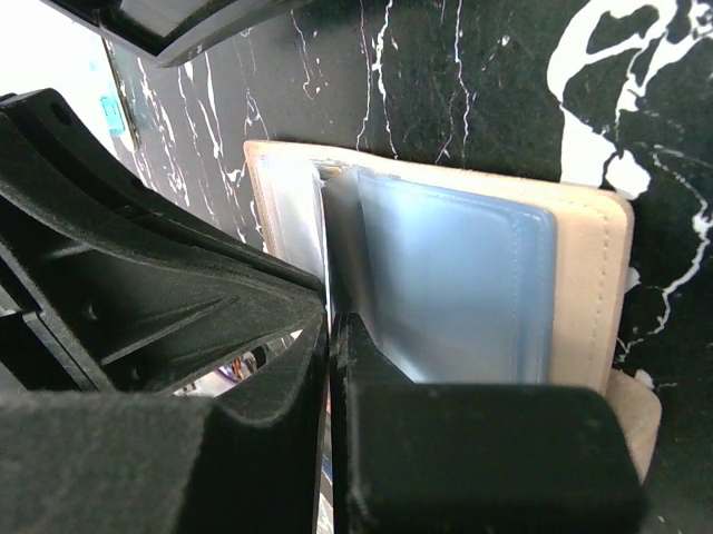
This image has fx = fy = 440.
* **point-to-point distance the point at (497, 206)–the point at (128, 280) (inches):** 4.5
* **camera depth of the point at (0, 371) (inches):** 5.0
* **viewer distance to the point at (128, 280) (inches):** 5.5
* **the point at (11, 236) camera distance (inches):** 4.6
